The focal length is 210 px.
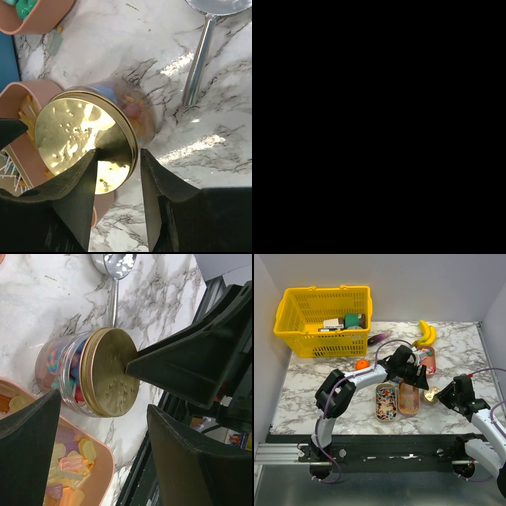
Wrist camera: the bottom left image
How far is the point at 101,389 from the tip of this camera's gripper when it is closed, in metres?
0.03

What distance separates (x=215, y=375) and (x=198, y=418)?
32.2 cm

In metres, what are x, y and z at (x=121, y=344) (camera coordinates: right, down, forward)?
(-0.004, -0.034, 0.194)

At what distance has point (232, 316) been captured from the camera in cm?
15.3

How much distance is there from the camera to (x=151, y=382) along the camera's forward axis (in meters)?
0.19

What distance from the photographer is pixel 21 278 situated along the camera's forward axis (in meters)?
0.19

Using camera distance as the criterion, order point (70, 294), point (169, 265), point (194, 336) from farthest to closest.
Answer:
point (169, 265) → point (70, 294) → point (194, 336)

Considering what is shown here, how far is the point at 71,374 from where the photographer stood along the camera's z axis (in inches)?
6.65

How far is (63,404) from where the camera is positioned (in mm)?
233

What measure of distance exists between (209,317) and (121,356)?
0.297 feet

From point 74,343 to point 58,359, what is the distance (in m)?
0.02

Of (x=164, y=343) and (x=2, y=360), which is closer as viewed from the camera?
(x=2, y=360)

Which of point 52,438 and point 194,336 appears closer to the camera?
point 52,438

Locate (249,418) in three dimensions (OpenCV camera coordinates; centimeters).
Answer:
(18.4, 5.7, 31.8)

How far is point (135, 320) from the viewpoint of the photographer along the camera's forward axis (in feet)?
1.02

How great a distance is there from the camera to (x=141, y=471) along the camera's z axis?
1.150ft

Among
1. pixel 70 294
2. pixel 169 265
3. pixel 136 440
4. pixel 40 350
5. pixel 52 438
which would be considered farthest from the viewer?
pixel 169 265

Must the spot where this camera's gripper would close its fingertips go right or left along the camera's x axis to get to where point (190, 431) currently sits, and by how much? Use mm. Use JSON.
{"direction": "right", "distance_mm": 46}

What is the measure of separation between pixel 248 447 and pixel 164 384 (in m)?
0.55

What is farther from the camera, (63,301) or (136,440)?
(136,440)

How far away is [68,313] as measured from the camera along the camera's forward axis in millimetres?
230

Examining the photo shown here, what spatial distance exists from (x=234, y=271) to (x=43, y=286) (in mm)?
450

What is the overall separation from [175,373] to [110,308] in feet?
0.47

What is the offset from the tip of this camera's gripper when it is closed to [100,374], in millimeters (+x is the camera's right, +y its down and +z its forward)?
(-4, -25, 23)

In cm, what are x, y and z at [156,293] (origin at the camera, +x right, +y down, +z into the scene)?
(5.1, -14.3, 34.6)

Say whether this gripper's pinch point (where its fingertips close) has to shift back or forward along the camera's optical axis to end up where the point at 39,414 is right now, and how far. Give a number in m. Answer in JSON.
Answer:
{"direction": "back", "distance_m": 0.040}

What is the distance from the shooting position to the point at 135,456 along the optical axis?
1.090 ft
